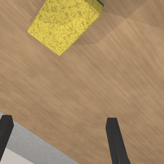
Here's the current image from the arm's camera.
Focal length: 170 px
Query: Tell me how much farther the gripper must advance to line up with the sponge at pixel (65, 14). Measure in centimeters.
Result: approximately 15.8 cm
